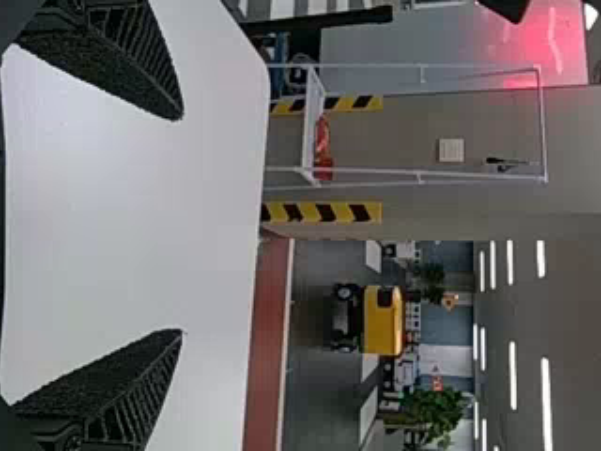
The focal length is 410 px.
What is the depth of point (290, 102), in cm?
238.0
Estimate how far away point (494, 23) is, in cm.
253.4
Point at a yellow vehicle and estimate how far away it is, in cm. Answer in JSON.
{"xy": [369, 312], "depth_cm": 454.4}
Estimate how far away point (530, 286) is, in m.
6.88
